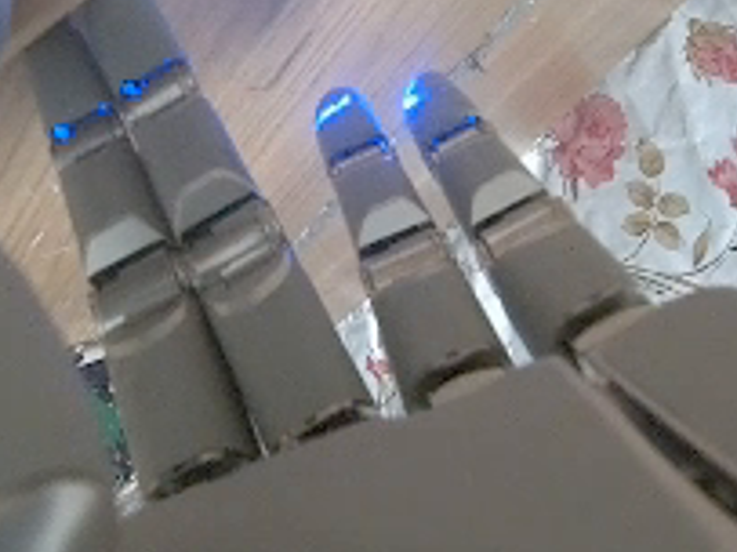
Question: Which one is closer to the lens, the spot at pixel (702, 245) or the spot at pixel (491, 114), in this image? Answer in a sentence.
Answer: Measured from the camera, the closer of the spot at pixel (702, 245) and the spot at pixel (491, 114) is the spot at pixel (491, 114).

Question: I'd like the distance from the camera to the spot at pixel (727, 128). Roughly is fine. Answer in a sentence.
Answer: Along the camera's viewing axis, the spot at pixel (727, 128) is 54 centimetres out.

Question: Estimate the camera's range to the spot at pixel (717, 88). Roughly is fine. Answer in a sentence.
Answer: The depth at the spot at pixel (717, 88) is 54 centimetres.

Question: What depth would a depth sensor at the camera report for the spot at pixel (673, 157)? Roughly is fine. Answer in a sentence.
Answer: The distance from the camera to the spot at pixel (673, 157) comes out to 57 centimetres.

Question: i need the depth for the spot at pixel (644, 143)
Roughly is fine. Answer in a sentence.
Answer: Judging by eye, the spot at pixel (644, 143) is 58 centimetres from the camera.

